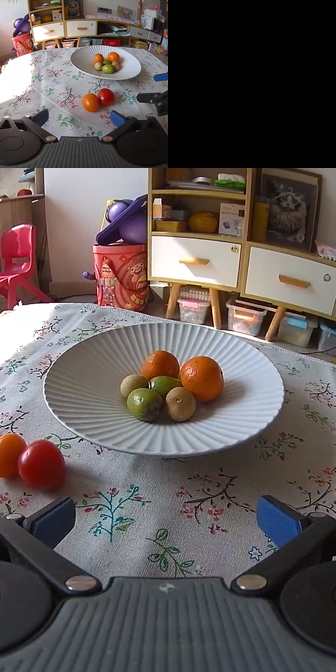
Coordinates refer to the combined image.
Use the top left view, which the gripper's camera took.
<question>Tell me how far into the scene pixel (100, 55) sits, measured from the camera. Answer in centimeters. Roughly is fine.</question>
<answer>29 cm</answer>
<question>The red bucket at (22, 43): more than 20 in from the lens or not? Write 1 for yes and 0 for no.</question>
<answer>1</answer>
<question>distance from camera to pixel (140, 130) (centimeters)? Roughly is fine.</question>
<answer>6 cm</answer>
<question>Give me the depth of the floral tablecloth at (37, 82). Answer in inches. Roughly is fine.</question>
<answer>10 in</answer>
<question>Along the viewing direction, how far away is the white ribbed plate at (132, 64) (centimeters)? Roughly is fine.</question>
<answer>27 cm</answer>
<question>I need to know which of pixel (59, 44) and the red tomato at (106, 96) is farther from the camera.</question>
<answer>Pixel (59, 44)</answer>
